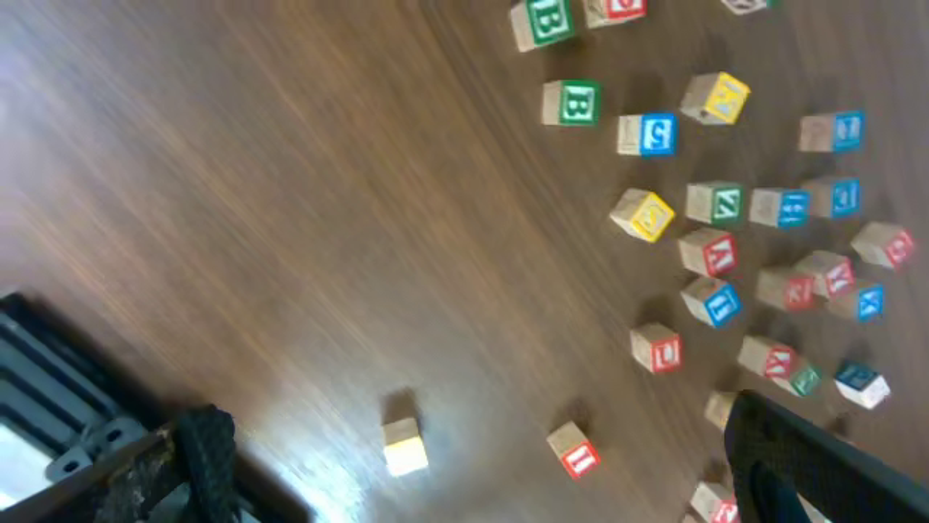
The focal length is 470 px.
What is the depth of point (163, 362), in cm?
34.0
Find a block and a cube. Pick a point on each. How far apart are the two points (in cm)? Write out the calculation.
Block: at (717, 93), depth ≈ 36.1 cm
Cube: at (646, 130), depth ≈ 35.3 cm
Gap in the image plane ≈ 6.6 cm
Depth gap = 36.1 − 35.3 = 0.8 cm
Total distance = √(gap in the image plane² + depth gap²) = √(6.6² + 0.8²) = 6.6 cm
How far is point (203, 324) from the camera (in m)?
0.340
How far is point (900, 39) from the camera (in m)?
0.424
